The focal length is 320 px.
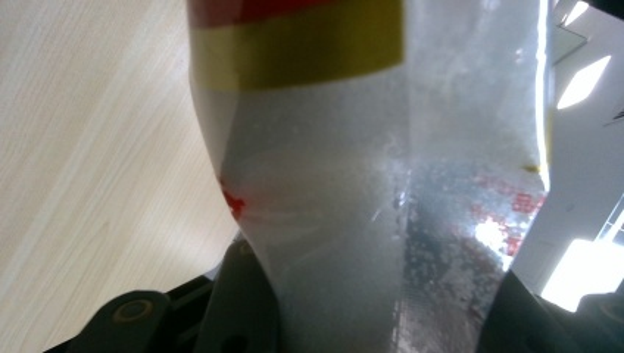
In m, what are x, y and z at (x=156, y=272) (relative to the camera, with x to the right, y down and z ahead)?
(-0.208, 0.130, 0.428)

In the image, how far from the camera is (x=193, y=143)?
13.19 inches

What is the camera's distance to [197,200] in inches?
16.51

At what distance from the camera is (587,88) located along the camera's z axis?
71.93 inches

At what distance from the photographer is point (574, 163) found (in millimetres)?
1797

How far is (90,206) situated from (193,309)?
237mm

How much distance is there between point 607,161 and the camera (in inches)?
69.08

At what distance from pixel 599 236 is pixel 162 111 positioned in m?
2.21

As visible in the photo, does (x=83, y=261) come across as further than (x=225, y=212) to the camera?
No

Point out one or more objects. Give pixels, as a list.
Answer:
- bag [368, 177]

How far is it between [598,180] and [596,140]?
229 millimetres

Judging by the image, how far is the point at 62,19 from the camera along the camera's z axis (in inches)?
6.34

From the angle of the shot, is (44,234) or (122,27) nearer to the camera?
(122,27)

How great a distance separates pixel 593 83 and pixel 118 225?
2.43 meters

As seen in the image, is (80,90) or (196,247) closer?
(80,90)

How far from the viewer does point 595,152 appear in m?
1.78

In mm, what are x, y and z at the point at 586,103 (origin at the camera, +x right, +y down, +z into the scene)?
(1581, -418, 1825)

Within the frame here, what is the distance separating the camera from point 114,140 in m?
0.23
